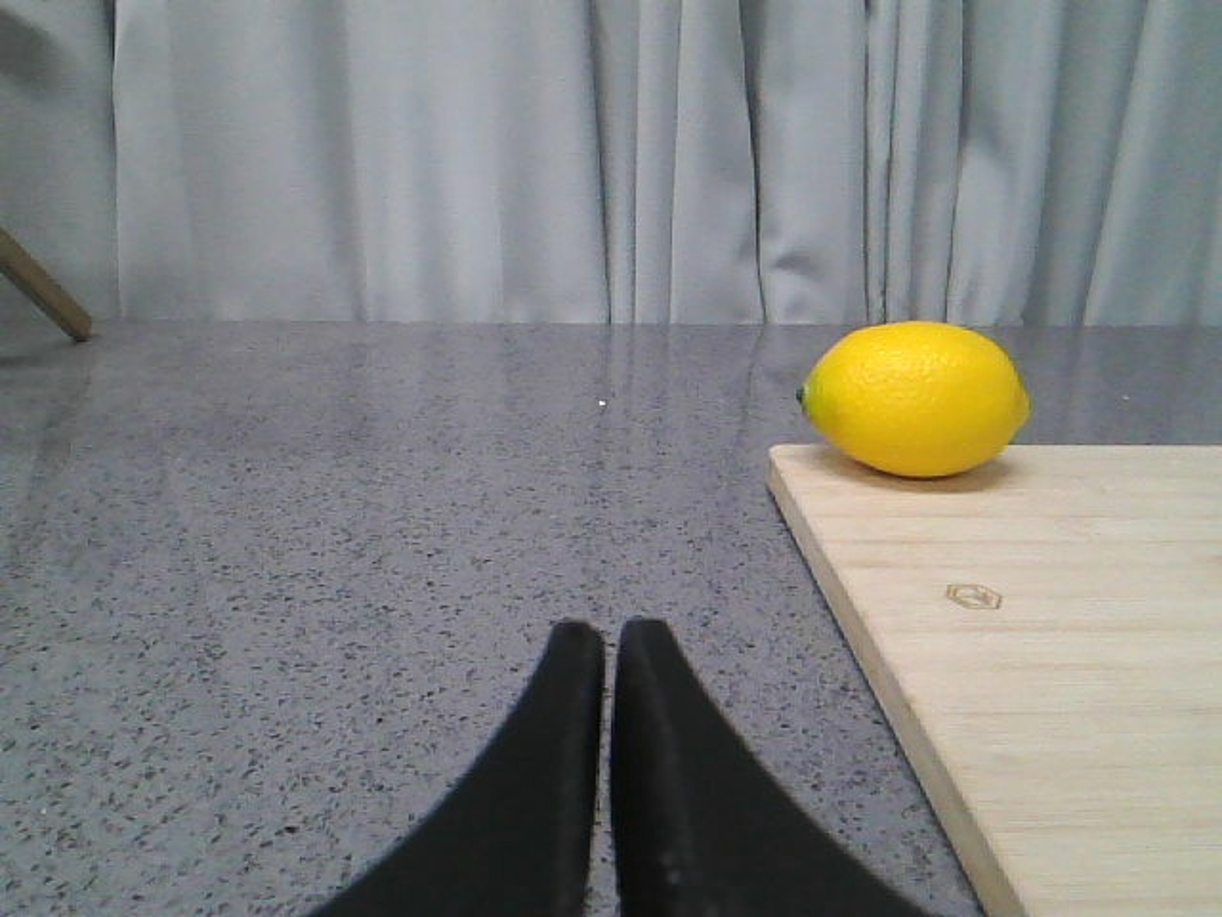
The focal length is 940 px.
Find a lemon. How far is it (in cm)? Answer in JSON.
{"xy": [923, 400], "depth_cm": 36.5}
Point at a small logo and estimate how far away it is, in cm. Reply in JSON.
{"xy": [965, 593], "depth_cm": 30.6}
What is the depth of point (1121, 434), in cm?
51.6
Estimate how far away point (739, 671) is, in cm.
29.5
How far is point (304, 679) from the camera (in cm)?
28.8
